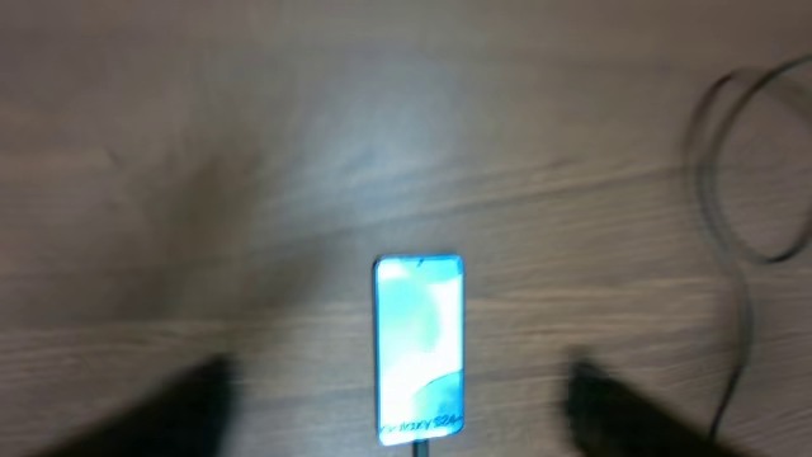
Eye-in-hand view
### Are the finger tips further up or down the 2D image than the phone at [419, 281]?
Down

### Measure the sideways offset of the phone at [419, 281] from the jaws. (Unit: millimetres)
10 mm to the right

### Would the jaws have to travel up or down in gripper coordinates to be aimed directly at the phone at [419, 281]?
Down

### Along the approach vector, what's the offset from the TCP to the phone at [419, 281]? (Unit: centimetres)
About 21.6 cm

